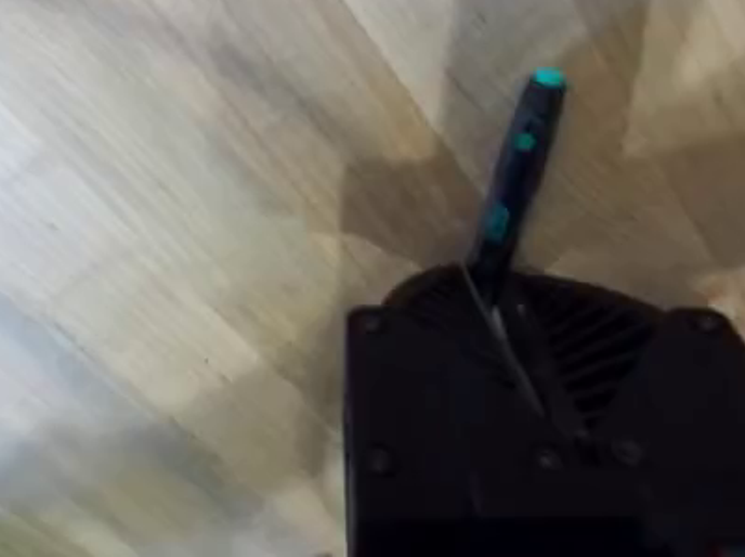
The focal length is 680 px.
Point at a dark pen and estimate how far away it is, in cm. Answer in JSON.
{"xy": [517, 168], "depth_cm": 18.5}
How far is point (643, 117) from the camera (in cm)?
18.1
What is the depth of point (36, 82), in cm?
18.1
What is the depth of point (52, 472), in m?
0.26
